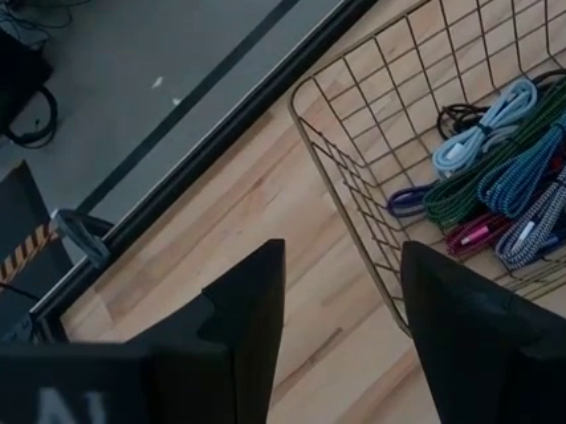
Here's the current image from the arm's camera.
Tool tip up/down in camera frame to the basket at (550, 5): up
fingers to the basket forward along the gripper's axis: 0.361 meters
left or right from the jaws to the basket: right
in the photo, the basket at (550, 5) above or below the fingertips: above
